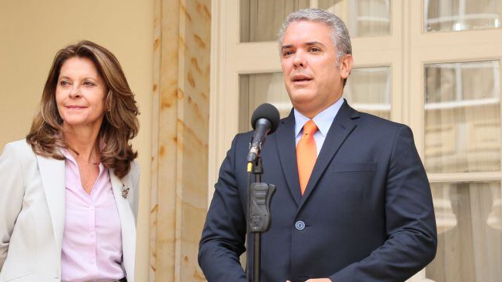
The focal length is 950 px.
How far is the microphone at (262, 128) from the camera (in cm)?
268.0
